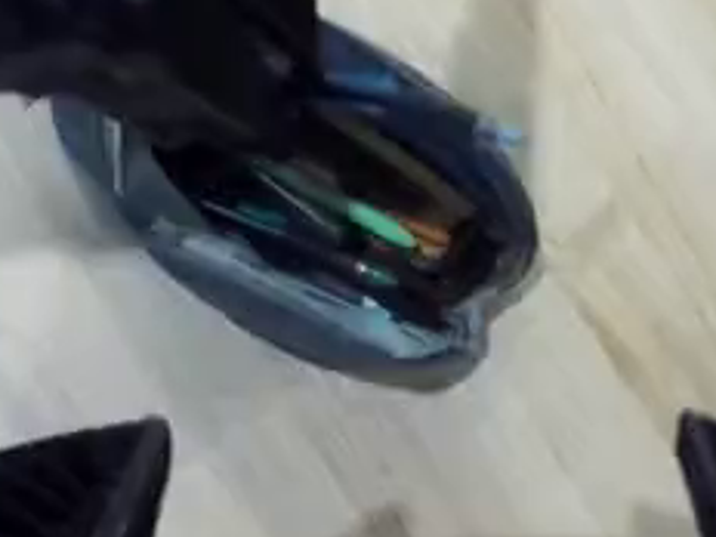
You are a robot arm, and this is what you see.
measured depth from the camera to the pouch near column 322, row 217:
49.9 centimeters.
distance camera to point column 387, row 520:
50.9 centimeters.
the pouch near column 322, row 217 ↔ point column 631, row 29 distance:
17.7 centimeters.
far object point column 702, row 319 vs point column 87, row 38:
Point column 702, row 319.
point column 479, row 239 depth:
49.7 centimeters.
